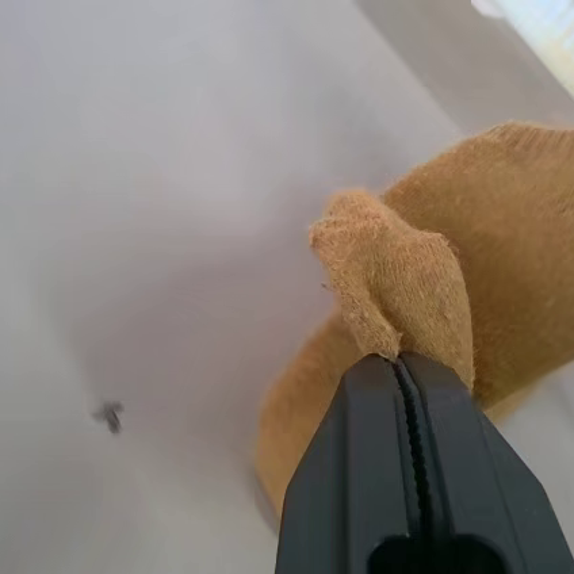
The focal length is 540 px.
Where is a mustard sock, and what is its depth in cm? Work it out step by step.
Location: (544, 256)
Endpoints: (405, 178), (512, 395)
Apparent size = sqrt((512 - 405)^2 + (395 - 178)^2) = 242 px
Real size ≈ 6.7 cm
Distance from the camera = focal length * real size / apparent size = 540 * 6.7 / 242 = 15.0 cm
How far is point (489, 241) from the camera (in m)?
0.145
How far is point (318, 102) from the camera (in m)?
0.261
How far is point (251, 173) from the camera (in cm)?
20.8
